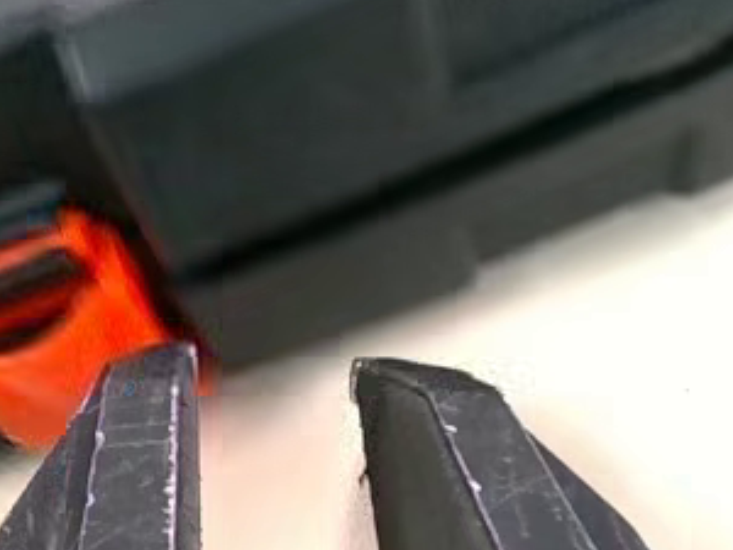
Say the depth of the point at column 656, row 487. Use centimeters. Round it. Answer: Roughly 11 centimeters
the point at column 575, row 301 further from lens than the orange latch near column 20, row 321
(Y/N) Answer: Y
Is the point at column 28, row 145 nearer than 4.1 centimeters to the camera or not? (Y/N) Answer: N
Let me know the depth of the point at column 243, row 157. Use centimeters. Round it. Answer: Roughly 10 centimeters
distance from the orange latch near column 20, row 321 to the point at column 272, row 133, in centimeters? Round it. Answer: Roughly 4 centimeters
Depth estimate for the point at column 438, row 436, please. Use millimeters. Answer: Roughly 83 millimeters
